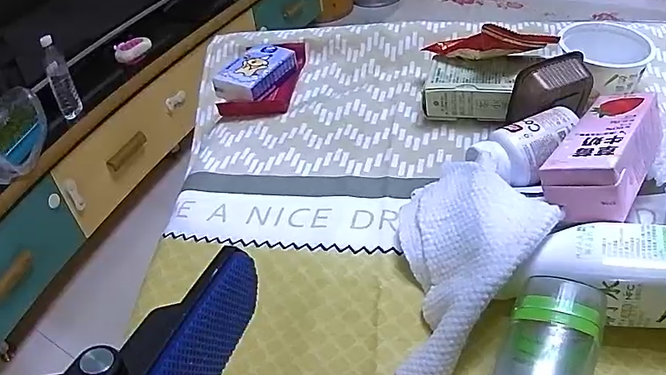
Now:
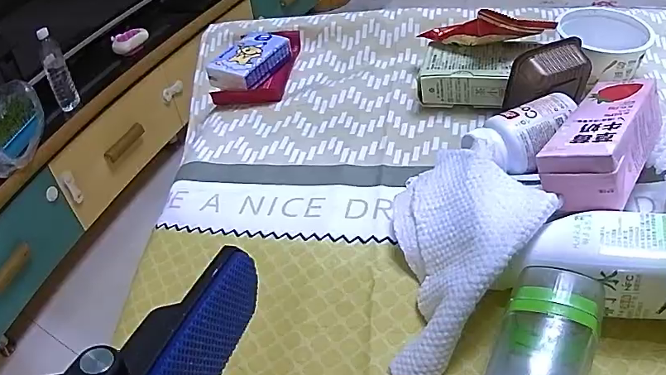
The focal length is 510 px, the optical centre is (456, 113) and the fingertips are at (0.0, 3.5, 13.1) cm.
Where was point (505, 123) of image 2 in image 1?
[508, 136]
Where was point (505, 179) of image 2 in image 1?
[508, 191]
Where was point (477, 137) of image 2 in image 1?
[481, 149]
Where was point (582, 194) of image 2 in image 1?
[585, 206]
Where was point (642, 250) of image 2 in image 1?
[643, 260]
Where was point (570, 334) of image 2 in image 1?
[572, 342]
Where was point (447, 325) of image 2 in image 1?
[453, 334]
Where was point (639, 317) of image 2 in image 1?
[640, 326]
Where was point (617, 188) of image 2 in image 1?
[619, 200]
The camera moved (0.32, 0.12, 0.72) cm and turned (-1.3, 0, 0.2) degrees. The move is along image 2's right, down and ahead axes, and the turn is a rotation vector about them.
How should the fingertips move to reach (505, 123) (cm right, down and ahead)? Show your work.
Same point in image 1: (508, 136)
Lens distortion: small
Corrected for the turn = (508, 136) rotated by (1.3, 0, -0.2) degrees = (508, 124)
Parallax in x = 508 - 505 = 3 px, too small to triangulate
Depth: about 33.9 cm
Right of the camera = (x - centre x) * depth / focal length = (505 - 456) * 33.9 / 510 = 3.3 cm
Down from the camera = (y - centre y) * depth / focal length = (123 - 113) * 33.9 / 510 = 0.7 cm
Offset = (right, down, depth) - fingertips = (3.3, 0.7, 33.9) - (0.0, 3.5, 13.1) = (3.3, -2.8, 20.8) cm
Between the fingers? no
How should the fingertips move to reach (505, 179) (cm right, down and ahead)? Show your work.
Same point in image 1: (508, 191)
Lens distortion: small
Corrected for the turn = (508, 191) rotated by (1.3, 0, -0.2) degrees = (508, 179)
Parallax in x = 508 - 505 = 3 px, too small to triangulate
Depth: about 28.6 cm
Right of the camera = (x - centre x) * depth / focal length = (505 - 456) * 28.6 / 510 = 2.7 cm
Down from the camera = (y - centre y) * depth / focal length = (179 - 113) * 28.6 / 510 = 3.7 cm
Offset = (right, down, depth) - fingertips = (2.7, 3.7, 28.6) - (0.0, 3.5, 13.1) = (2.7, 0.2, 15.5) cm
Between the fingers? no
